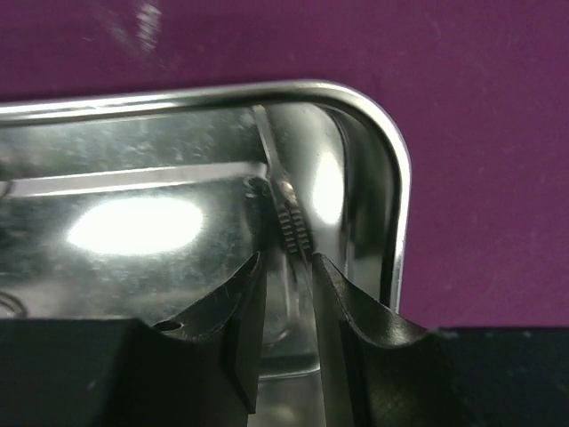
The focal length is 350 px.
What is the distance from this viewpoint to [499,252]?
16.5cm

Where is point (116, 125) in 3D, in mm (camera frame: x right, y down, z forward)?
(-62, -33, 123)

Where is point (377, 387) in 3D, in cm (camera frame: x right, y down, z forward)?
(1.3, 2.6, 5.3)

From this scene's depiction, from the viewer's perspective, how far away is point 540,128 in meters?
0.141

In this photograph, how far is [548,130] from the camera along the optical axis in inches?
5.55

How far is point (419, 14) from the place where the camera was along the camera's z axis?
11.9 cm

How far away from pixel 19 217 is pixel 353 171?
13.1 cm

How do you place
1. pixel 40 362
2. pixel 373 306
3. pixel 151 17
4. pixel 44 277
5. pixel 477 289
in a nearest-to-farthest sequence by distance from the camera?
pixel 40 362, pixel 373 306, pixel 151 17, pixel 44 277, pixel 477 289

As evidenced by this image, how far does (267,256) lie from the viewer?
0.493 feet

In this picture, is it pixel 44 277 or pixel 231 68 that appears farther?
pixel 44 277

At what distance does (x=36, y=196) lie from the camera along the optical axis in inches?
5.18

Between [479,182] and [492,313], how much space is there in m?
0.077

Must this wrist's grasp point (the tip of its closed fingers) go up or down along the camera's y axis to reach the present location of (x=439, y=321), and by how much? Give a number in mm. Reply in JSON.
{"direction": "down", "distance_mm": 35}

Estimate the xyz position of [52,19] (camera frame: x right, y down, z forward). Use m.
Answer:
(-0.077, -0.064, 0.111)

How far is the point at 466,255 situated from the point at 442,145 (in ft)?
0.187

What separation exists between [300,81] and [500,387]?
0.374 ft

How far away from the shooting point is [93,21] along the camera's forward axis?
0.112 metres

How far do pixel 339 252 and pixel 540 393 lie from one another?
123mm

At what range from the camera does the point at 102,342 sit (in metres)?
0.033

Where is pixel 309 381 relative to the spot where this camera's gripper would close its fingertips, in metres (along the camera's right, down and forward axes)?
(0.011, 0.068, 0.035)

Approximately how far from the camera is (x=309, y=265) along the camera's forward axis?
15.4cm

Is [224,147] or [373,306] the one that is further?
[224,147]

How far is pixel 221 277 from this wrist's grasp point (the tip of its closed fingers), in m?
0.030

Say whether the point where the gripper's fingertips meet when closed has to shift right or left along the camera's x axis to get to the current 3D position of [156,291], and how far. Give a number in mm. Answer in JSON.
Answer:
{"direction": "left", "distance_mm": 58}

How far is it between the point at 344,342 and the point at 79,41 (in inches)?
4.92

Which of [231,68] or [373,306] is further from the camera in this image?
[231,68]

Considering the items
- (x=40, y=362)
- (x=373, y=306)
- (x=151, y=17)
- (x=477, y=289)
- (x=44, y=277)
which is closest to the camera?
(x=40, y=362)
